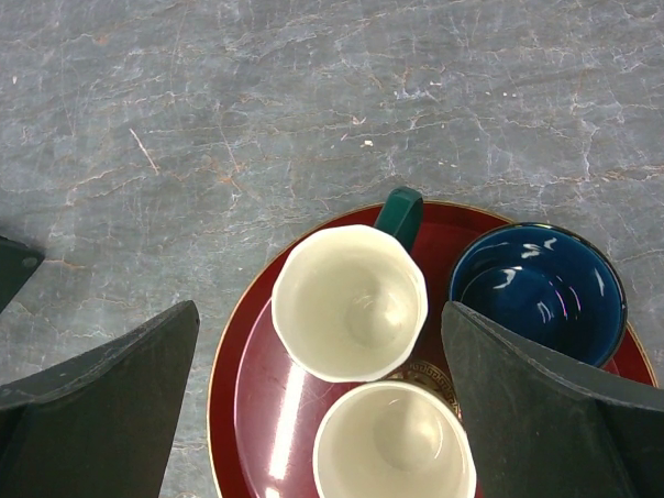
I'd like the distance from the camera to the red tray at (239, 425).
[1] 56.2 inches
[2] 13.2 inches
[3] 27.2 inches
2

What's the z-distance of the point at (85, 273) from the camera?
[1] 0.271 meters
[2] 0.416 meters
2

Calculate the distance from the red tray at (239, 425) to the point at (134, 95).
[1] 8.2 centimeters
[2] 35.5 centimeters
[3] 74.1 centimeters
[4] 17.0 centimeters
2

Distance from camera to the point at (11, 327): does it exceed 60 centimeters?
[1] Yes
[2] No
2

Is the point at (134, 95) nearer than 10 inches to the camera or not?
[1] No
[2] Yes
1

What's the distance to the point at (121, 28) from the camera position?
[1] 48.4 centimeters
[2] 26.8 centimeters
1

